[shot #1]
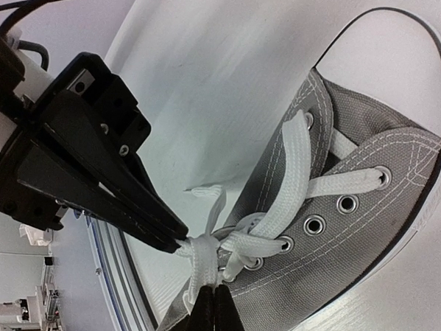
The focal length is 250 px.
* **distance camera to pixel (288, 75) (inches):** 6.7
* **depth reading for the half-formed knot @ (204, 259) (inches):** 3.8
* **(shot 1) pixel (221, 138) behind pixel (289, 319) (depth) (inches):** 4.2
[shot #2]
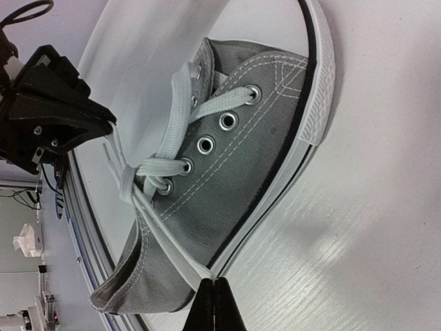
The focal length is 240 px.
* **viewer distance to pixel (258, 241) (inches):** 5.7
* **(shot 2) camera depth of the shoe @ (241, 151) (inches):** 4.4
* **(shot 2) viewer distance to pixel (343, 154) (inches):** 4.5
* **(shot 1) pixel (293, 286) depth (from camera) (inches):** 4.1
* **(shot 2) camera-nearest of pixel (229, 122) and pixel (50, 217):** pixel (229, 122)
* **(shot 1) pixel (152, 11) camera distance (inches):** 14.8
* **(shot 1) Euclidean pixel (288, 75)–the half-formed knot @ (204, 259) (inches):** 5.4
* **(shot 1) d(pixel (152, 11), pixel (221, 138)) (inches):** 12.6
